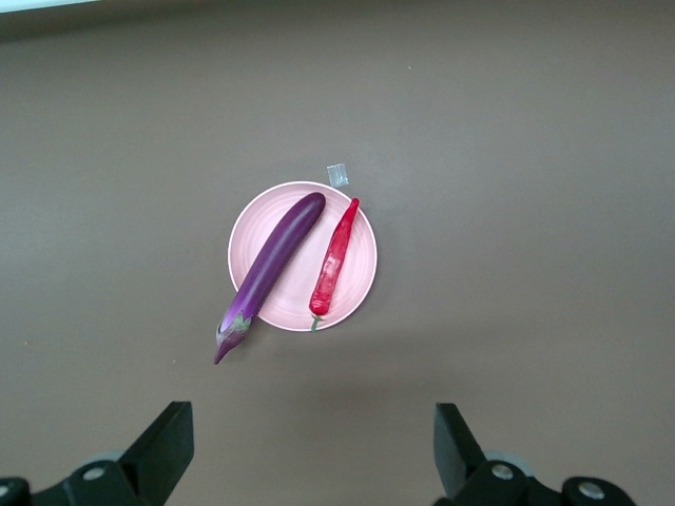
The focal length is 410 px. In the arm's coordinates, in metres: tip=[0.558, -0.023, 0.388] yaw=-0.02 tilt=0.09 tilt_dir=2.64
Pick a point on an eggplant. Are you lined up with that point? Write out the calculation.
Eggplant: pixel (296, 224)
Spot straight below the gripper: (355, 291)
Error right in the image ≈ -0.072 m
Error up in the image ≈ 0.090 m
Image right, in the arm's axes = (cos(yaw), sin(yaw)) = (cos(-0.02), sin(-0.02)) = (1.000, -0.020)
Image up, in the arm's axes = (-sin(yaw), cos(yaw)) = (0.020, 1.000)
Move = error right × image right + error up × image up = -0.072 × (1.000, -0.020) + 0.090 × (0.020, 1.000) = (-0.070, 0.091) m
Target = tip + move = (0.558, -0.023) + (-0.070, 0.091) = (0.488, 0.068) m
Length of the move = √((-0.070)² + 0.091²) = 0.115 m
Lined up (within 0.02 m)? 0.115 ≥ 0.02, so no
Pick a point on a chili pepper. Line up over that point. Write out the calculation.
Chili pepper: pixel (320, 303)
Spot straight below the gripper: (355, 291)
Error right in the image ≈ -0.045 m
Error up in the image ≈ -0.012 m
Image right, in the arm's axes = (cos(yaw), sin(yaw)) = (cos(-0.02), sin(-0.02)) = (1.000, -0.020)
Image up, in the arm's axes = (-sin(yaw), cos(yaw)) = (0.020, 1.000)
Move = error right × image right + error up × image up = -0.045 × (1.000, -0.020) + (-0.012) × (0.020, 1.000) = (-0.045, -0.011) m
Target = tip + move = (0.558, -0.023) + (-0.045, -0.011) = (0.513, -0.034) m
Length of the move = √((-0.045)² + (-0.011)²) = 0.046 m
Lined up already (within 0.02 m)? 0.046 ≥ 0.02, so no
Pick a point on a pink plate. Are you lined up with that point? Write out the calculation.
Pink plate: pixel (285, 311)
Spot straight below the gripper: (355, 291)
Error right in the image ≈ -0.094 m
Error up in the image ≈ -0.027 m
Image right, in the arm's axes = (cos(yaw), sin(yaw)) = (cos(-0.02), sin(-0.02)) = (1.000, -0.020)
Image up, in the arm's axes = (-sin(yaw), cos(yaw)) = (0.020, 1.000)
Move = error right × image right + error up × image up = -0.094 × (1.000, -0.020) + (-0.027) × (0.020, 1.000) = (-0.095, -0.025) m
Target = tip + move = (0.558, -0.023) + (-0.095, -0.025) = (0.463, -0.048) m
Length of the move = √((-0.095)² + (-0.025)²) = 0.098 m
Lined up (within 0.02 m)? 0.098 ≥ 0.02, so no
